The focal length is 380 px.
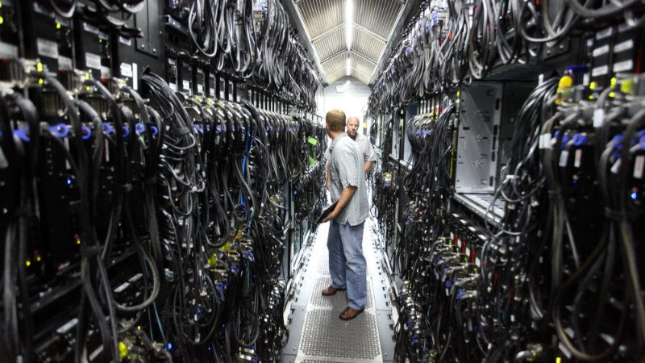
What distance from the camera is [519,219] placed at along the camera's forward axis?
1490 mm

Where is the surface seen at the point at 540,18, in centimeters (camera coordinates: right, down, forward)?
(83, -62, 145)

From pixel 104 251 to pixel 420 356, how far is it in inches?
103

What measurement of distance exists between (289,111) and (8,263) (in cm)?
506

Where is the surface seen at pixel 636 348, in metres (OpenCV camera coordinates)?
(0.74, 0.40, 0.90)

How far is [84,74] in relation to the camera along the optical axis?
1.16 metres

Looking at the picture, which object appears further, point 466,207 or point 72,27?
point 466,207

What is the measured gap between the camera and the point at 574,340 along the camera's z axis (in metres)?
1.26

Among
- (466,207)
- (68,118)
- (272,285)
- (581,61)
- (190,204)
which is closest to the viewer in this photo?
(68,118)

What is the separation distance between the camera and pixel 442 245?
8.73 ft

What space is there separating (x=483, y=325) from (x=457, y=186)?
1122 millimetres

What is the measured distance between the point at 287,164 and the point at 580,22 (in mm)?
3269

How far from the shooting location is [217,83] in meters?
2.56

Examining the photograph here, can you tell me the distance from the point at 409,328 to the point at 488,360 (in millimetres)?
1479

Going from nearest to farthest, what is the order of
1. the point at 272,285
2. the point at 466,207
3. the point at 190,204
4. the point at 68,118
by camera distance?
the point at 68,118, the point at 190,204, the point at 466,207, the point at 272,285

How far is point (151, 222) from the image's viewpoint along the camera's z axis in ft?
4.80

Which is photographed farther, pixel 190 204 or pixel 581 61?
pixel 190 204

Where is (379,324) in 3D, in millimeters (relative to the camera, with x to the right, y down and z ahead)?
(614, 1545, 4098)

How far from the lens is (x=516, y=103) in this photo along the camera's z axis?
2.59m

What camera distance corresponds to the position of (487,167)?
8.71ft

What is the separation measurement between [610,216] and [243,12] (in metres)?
2.49

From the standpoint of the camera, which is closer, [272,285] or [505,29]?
[505,29]

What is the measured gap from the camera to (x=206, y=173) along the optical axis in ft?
7.11
